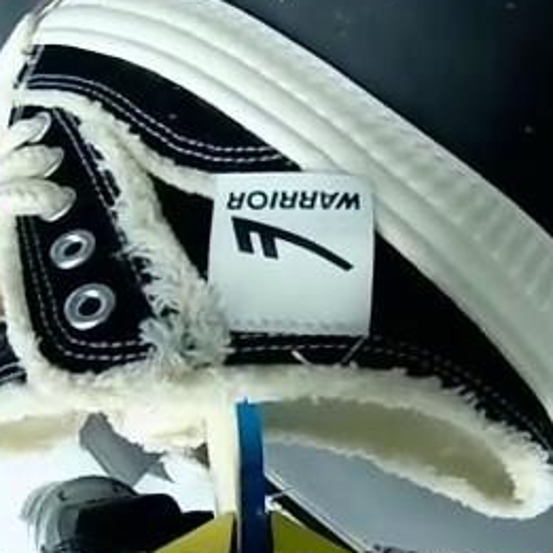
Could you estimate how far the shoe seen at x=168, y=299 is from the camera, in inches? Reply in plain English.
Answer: In this image, the depth of the shoe seen at x=168, y=299 is roughly 3.4in.
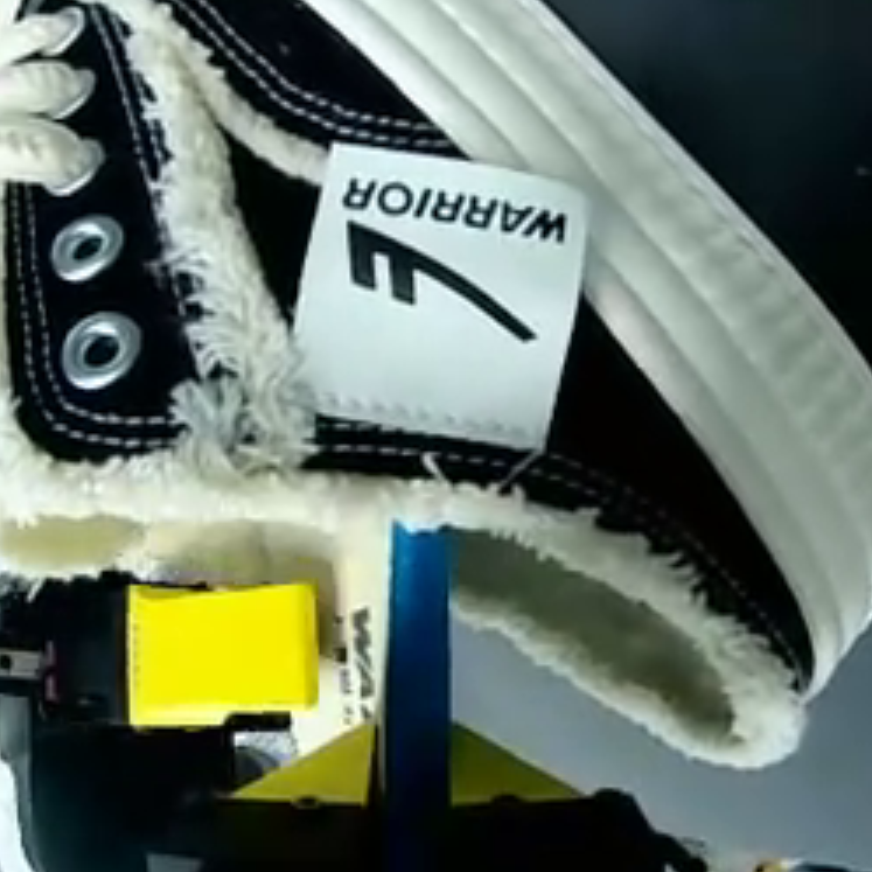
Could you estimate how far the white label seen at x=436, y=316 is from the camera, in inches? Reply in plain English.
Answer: In this image, the depth of the white label seen at x=436, y=316 is roughly 3.4in.
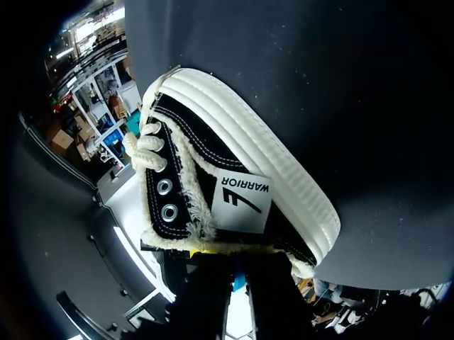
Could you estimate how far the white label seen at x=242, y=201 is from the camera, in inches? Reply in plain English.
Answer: In this image, the depth of the white label seen at x=242, y=201 is roughly 3.2in.
